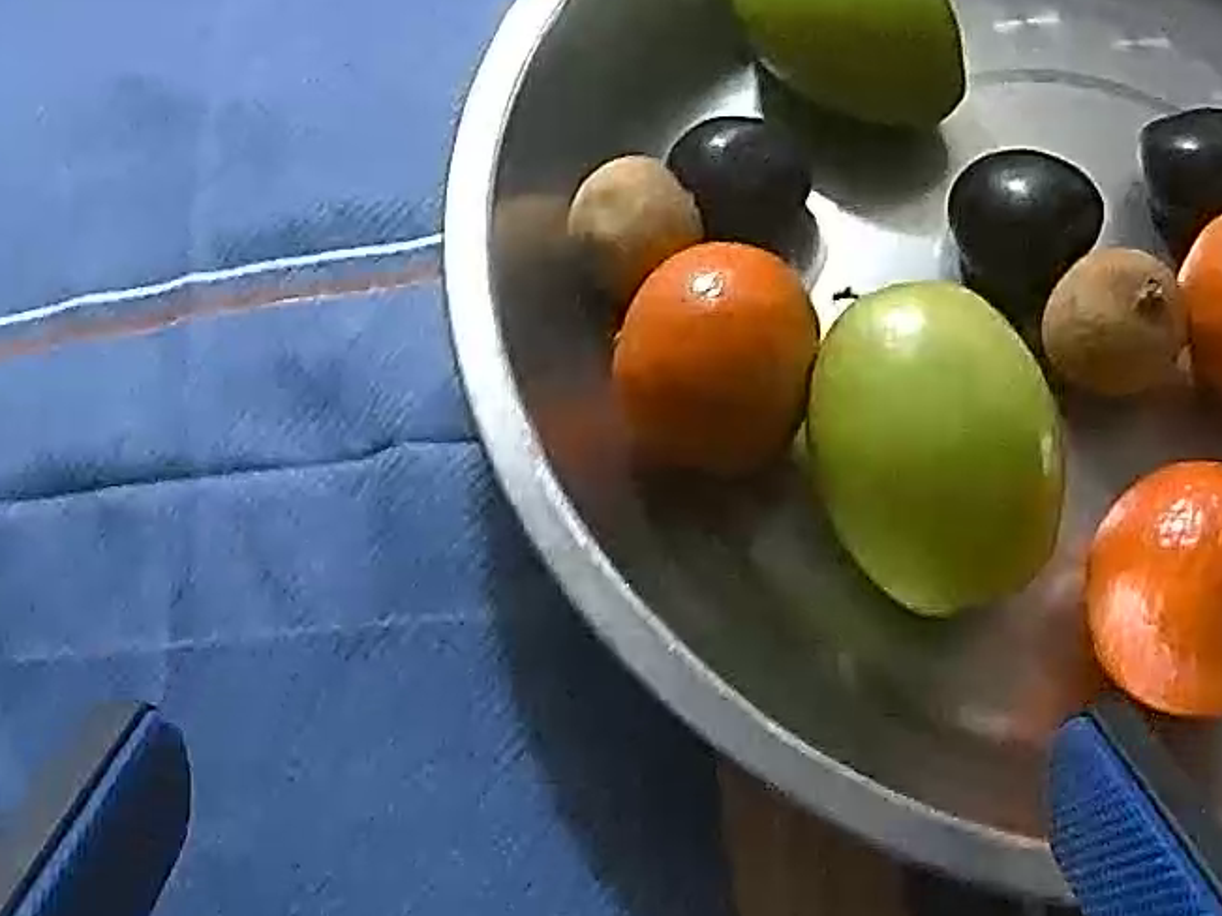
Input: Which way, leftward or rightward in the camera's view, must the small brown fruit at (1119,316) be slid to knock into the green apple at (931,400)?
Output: leftward
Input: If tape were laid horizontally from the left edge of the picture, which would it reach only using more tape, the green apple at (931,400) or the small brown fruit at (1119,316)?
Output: the small brown fruit
